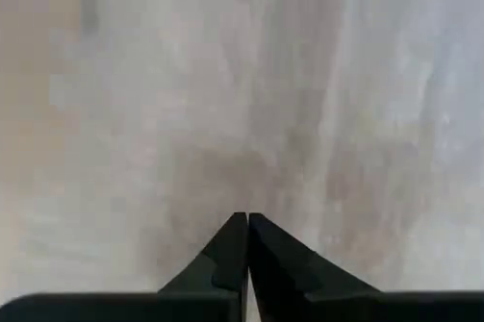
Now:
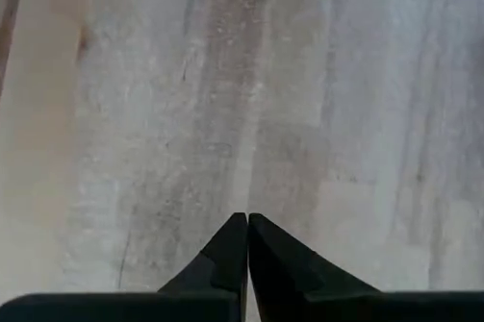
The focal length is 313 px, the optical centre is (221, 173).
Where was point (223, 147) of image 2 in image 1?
[287, 173]
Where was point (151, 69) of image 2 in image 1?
[185, 56]
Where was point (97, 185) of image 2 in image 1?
[109, 224]
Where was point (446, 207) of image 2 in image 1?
out of view
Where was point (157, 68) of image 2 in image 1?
[194, 55]
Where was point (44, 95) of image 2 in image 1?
[30, 92]
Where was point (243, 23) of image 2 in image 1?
out of view
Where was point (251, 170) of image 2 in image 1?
[324, 206]
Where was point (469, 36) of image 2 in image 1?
out of view
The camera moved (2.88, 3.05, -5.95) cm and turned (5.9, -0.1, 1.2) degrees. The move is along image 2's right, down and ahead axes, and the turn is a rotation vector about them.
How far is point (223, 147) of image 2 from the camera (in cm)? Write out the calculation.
Same point in image 1: (287, 173)
Lens distortion: small
With the camera's turn undone = (287, 173) rotated by (-5.9, 0.1, -1.2) degrees = (288, 204)
Shift in x = 288 − 223 = 65 px
Pixels from centre = 288 − 221 = 67 px
Depth = (focal length × move right − pixels from centre × move ahead) ÷ shift = (313 × 2.88 − 67 × (-5.95)) ÷ 65 = (901.44 − (-398.65)) ÷ 65 = 1300.09 ÷ 65 = 20.0 cm
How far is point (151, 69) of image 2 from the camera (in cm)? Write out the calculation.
Same point in image 1: (185, 56)
Lens distortion: small
With the camera's turn undone = (185, 56) rotated by (-5.9, 0.1, -1.2) degrees = (185, 92)
Shift in x = 185 − 151 = 34 px
Pixels from centre = 185 − 221 = -36 px
Depth = (focal length × move right − pixels from centre × move ahead) ÷ shift = (313 × 2.88 − (-36) × (-5.95)) ÷ 34 = (901.44 − 214.2) ÷ 34 = 687.24 ÷ 34 = 20.2 cm
